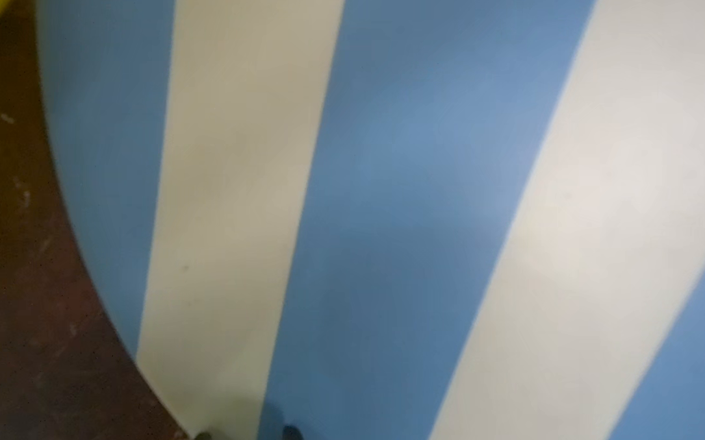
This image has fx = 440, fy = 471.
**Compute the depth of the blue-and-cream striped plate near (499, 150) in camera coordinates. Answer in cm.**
Roughly 7.6 cm from the viewpoint.

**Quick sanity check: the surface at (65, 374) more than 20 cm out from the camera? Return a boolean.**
False

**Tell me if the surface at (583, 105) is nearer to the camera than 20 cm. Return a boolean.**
True

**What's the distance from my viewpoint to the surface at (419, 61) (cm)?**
I'd say 7.2 cm.

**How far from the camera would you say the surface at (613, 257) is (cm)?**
8.2 cm from the camera.

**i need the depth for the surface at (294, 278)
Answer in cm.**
Looks like 9.2 cm.

